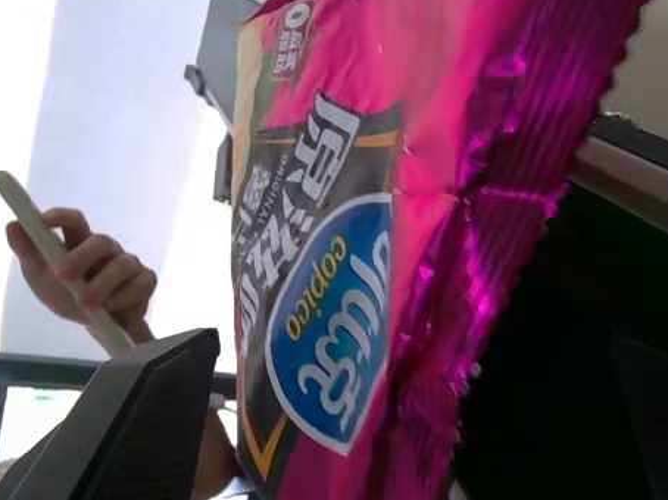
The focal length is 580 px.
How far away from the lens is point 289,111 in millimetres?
153

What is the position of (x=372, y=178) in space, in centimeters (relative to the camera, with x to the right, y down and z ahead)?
(0.7, -1.2, 10.3)

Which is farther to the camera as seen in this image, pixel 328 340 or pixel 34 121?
pixel 34 121

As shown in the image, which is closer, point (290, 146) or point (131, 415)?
point (131, 415)

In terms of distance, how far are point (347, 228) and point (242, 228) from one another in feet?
0.212

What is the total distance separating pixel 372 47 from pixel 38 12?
830 mm

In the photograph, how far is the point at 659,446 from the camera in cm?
8.0

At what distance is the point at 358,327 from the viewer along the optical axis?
0.319ft

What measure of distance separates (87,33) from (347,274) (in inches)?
33.21

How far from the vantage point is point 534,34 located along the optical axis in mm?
70

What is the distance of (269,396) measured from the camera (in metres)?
0.125

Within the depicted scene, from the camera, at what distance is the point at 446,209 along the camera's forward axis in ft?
0.229

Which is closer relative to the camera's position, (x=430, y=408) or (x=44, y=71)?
(x=430, y=408)

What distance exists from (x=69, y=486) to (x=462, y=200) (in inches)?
2.11

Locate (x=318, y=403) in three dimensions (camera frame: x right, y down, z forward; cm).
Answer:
(-0.3, 2.9, 10.8)

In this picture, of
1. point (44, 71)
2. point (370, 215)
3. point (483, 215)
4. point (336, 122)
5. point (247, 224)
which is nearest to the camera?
point (483, 215)

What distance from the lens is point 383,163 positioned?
0.327 feet

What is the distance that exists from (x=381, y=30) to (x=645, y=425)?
0.086 meters

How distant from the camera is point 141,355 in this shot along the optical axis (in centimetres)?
8.4

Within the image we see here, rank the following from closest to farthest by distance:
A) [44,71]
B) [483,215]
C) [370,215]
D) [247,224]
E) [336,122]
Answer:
[483,215] → [370,215] → [336,122] → [247,224] → [44,71]

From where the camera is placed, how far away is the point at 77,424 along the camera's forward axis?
0.224ft

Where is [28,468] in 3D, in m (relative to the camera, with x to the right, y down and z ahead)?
(-0.034, 0.024, 0.063)

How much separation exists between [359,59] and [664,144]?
63 mm
